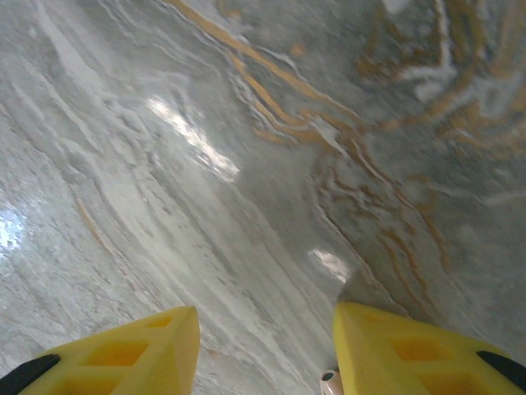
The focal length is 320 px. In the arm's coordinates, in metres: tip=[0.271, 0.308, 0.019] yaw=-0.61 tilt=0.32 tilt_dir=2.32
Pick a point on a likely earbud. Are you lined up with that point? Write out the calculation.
Likely earbud: at (330, 380)
Where the gripper would land: (273, 305)
Offset right in the image ≈ 0.018 m
Offset up in the image ≈ -0.028 m
Image right, in the arm's axes = (cos(yaw), sin(yaw)) = (cos(-0.61), sin(-0.61)) = (0.820, -0.573)
Image up, in the arm's axes = (-sin(yaw), cos(yaw)) = (0.573, 0.820)
Move = offset right × image right + offset up × image up = 0.018 × (0.820, -0.573) + (-0.028) × (0.573, 0.820) = (-0.001, -0.033) m
New position = tip + move = (0.271, 0.308) + (-0.001, -0.033) = (0.270, 0.275) m
Length of the move = √((-0.001)² + (-0.033)²) = 0.033 m
Lined up (within 0.02 m)? 0.033 ≥ 0.02, so no
